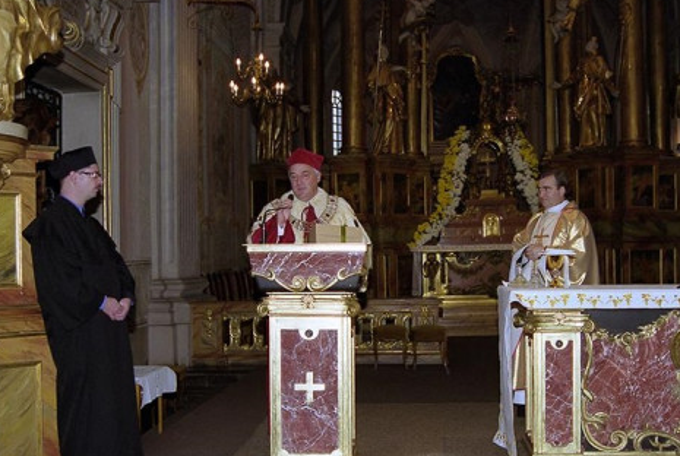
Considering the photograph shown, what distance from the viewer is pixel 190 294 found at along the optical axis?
35.8 ft

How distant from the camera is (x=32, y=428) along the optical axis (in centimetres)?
512

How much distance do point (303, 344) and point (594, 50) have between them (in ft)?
41.9

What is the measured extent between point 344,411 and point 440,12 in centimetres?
1914

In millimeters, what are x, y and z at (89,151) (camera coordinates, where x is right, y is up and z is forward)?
(-1495, 459, 5346)

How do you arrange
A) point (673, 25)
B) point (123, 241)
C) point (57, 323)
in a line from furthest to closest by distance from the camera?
point (673, 25) → point (123, 241) → point (57, 323)

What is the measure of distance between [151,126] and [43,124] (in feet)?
7.63

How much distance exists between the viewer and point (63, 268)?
5.03 metres

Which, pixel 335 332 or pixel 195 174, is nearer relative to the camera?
pixel 335 332

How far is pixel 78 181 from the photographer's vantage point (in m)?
5.26

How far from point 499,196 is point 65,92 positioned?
31.0 ft

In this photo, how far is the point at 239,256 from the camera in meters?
15.3

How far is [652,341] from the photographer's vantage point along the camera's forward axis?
5.26 metres

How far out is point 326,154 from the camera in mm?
19563

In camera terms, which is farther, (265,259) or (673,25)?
(673,25)

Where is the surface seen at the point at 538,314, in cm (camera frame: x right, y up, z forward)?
(120, -53, 524)

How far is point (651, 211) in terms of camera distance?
15.6m

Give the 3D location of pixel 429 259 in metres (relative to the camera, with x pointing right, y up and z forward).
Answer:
(1.60, -0.56, 15.61)

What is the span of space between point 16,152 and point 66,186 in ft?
1.22

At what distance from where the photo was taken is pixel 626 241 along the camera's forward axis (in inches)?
605

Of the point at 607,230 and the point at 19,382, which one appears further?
the point at 607,230

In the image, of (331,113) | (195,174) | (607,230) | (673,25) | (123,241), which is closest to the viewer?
(123,241)

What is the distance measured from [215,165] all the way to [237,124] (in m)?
2.17
